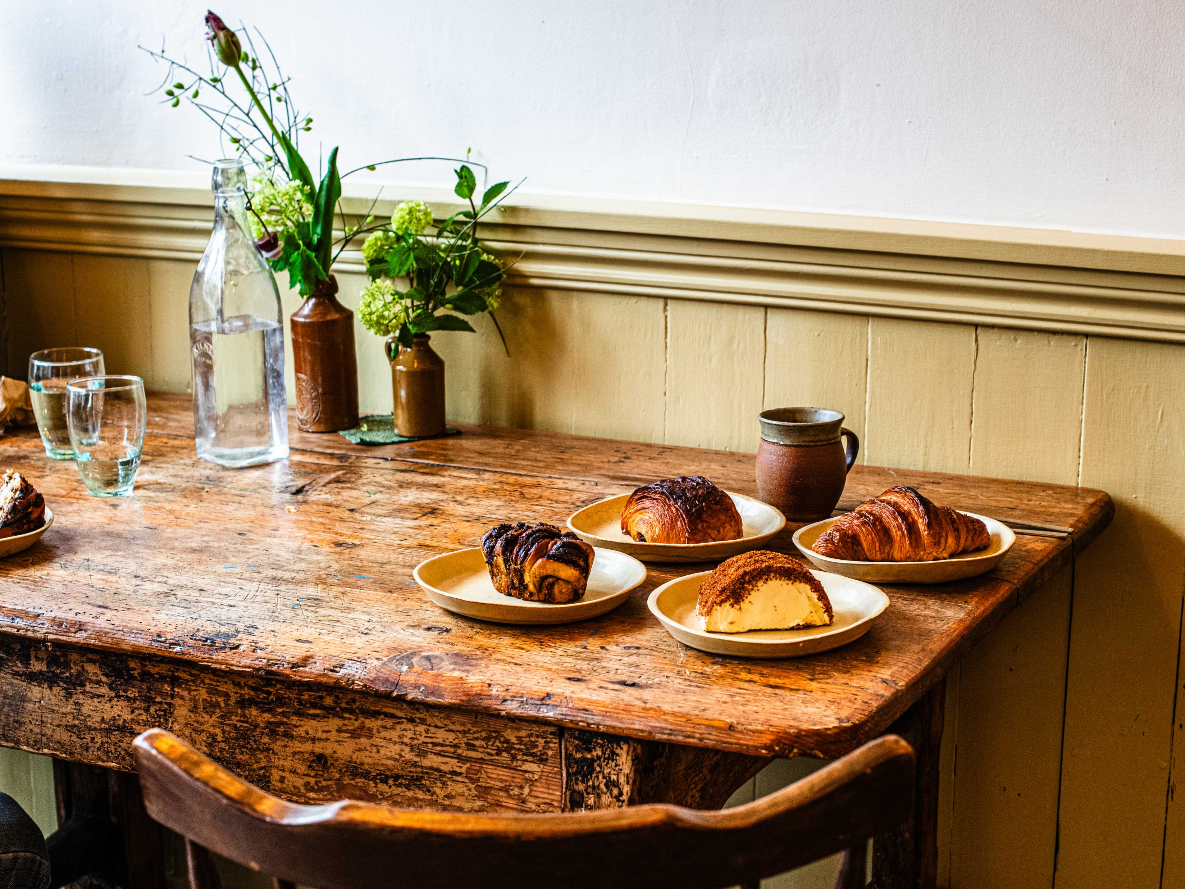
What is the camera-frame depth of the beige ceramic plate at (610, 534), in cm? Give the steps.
Edges: (567, 526), (785, 523)
Physical span across the view ≈ 20.9 cm
Span in pixels = sqrt((785 - 567)^2 + (526 - 523)^2) = 218 px
Focal length ≈ 1280 px
Depth = focal length * physical span / span in pixels = 1280 * 20.9 / 218 = 122.7 cm
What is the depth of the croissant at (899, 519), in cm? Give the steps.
Edges: (815, 542), (989, 541)
Physical span across the view ≈ 15.3 cm
Span in pixels = sqrt((989 - 815)^2 + (542 - 541)^2) = 174 px
Depth = focal length * physical span / span in pixels = 1280 * 15.3 / 174 = 112.6 cm
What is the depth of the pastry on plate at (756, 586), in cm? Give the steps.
Edges: (697, 603), (827, 595)
Physical span across the view ≈ 10.0 cm
Span in pixels = sqrt((827 - 697)^2 + (603 - 595)^2) = 130 px
Depth = focal length * physical span / span in pixels = 1280 * 10.0 / 130 = 98.5 cm
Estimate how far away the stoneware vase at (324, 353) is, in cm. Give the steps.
Edges: (320, 282), (330, 431)
Physical span across the view ≈ 19.1 cm
Span in pixels = sqrt((330 - 320)^2 + (431 - 282)^2) = 149 px
Depth = focal length * physical span / span in pixels = 1280 * 19.1 / 149 = 164.1 cm
